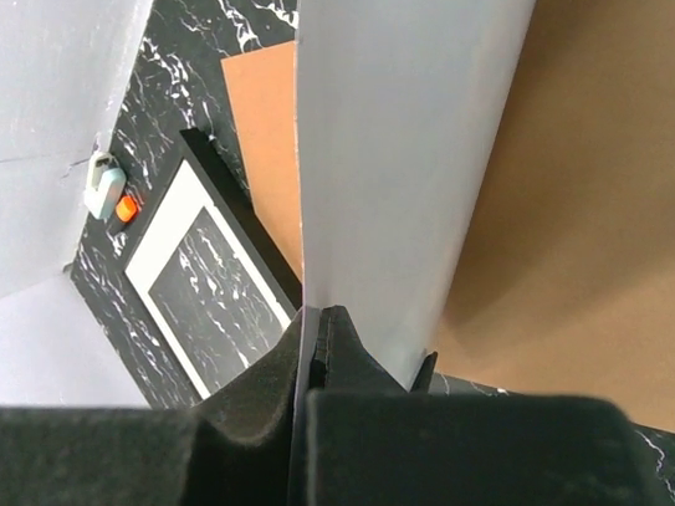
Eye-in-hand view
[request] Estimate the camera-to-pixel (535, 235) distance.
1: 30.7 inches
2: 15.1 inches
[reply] 2
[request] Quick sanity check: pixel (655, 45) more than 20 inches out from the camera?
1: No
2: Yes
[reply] 1
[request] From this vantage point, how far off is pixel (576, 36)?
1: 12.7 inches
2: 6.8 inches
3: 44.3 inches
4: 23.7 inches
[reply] 1
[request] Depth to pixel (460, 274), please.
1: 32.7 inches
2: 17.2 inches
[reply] 2
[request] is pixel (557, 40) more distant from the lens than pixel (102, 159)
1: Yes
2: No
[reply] 2
